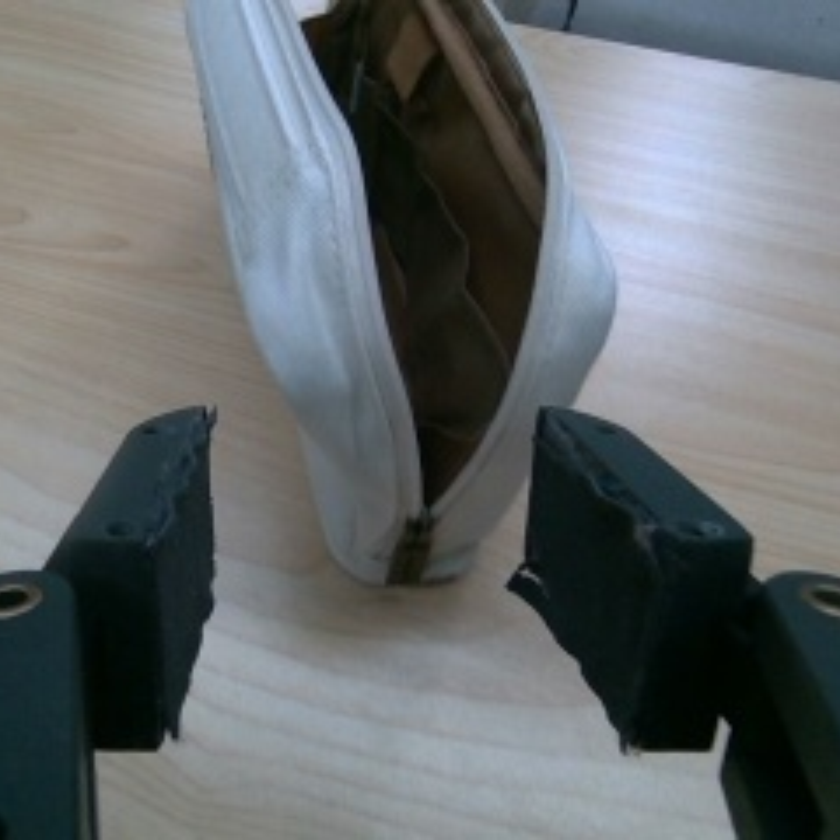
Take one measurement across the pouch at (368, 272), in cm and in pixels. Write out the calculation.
True span ~ 6.8 cm
Endpoints: (250, 314), (570, 201)
Span in pixels = sqrt((570 - 250)**2 + (314 - 201)**2) = 339 px
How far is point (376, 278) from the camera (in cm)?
15.0
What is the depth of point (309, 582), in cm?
21.9
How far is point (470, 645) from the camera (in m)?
0.208
